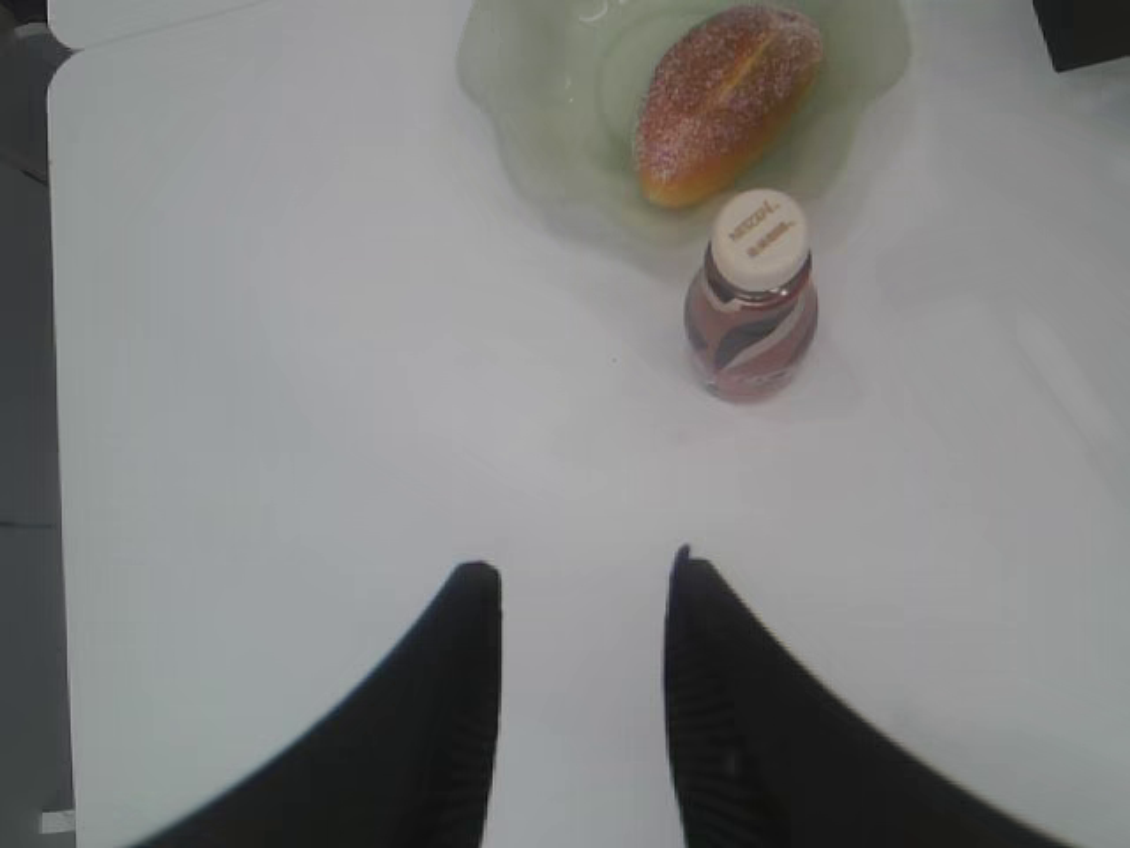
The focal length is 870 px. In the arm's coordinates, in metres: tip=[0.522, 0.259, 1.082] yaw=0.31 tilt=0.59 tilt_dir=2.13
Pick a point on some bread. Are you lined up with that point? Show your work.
Bread: pixel (735, 78)
Going straight down, the gripper lands at: (674, 587)
Error right in the picture ~ 0.034 m
Error up in the picture ~ 0.233 m
Picture right, in the arm's axes = (cos(yaw), sin(yaw)) = (cos(0.31), sin(0.31)) = (0.952, 0.305)
Picture up, in the arm's axes = (-sin(yaw), cos(yaw)) = (-0.305, 0.952)
Move = error right * picture right + error up * picture up = 0.034 * (0.952, 0.305) + 0.233 * (-0.305, 0.952) = (-0.039, 0.232) m
New position = tip + move = (0.522, 0.259) + (-0.039, 0.232) = (0.483, 0.491) m
Length of the move = sqrt((-0.039)**2 + 0.232**2) = 0.235 m
Lined up (within 0.02 m)? 0.235 >= 0.02, so no
